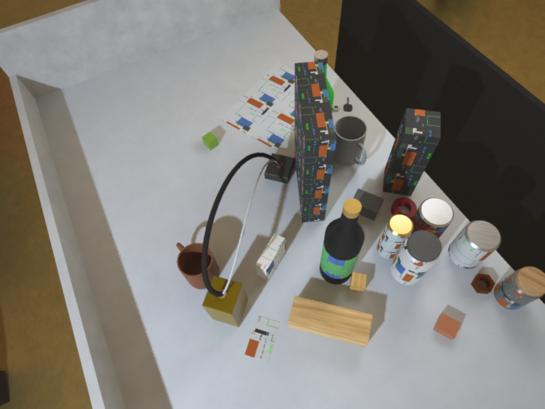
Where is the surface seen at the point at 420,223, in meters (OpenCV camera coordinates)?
(0.330, 0.042, 0.853)

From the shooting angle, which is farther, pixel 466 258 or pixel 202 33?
pixel 202 33

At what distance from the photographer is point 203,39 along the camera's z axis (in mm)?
1338

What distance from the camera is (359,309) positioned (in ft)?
2.799

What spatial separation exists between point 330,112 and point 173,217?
49.9cm

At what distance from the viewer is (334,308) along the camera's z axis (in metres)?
0.806

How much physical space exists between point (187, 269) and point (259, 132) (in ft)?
1.483

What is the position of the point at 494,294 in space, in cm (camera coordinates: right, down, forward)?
(49.0, 19.8, 84.8)

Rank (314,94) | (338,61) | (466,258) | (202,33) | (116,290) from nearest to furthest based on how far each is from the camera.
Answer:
1. (314,94)
2. (466,258)
3. (116,290)
4. (202,33)
5. (338,61)

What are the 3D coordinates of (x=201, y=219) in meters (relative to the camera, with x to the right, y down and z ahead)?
(-0.181, 0.039, 0.985)

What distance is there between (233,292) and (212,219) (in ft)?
0.501

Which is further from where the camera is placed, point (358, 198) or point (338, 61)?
point (338, 61)

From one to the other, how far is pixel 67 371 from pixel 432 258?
62.80 inches

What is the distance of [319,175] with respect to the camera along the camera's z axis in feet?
2.582

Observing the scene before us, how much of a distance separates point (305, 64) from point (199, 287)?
541 millimetres

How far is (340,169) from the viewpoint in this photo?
1.041 meters

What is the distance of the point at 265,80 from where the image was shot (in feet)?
4.017

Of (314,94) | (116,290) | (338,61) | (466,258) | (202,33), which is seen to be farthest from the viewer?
(338,61)

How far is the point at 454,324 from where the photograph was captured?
80.6 cm

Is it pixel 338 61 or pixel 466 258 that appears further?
pixel 338 61

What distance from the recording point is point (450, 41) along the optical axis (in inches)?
45.06

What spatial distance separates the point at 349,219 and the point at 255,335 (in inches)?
14.12

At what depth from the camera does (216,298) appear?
76.0cm
